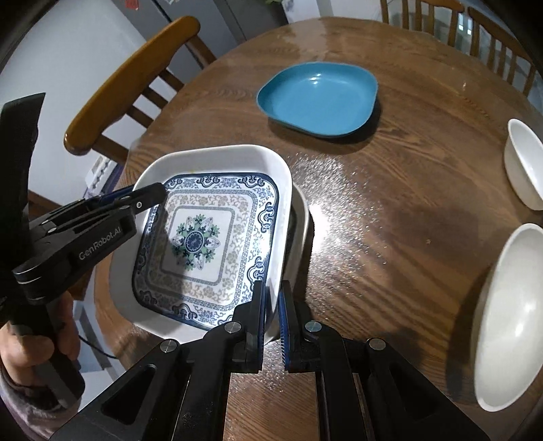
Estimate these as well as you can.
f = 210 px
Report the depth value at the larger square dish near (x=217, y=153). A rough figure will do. about 16 cm
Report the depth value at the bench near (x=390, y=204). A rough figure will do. about 15 cm
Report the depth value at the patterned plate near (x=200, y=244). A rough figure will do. about 15 cm
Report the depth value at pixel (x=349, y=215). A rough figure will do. about 16 cm
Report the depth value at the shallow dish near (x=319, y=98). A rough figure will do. about 20 cm
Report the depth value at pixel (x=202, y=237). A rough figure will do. about 15 cm
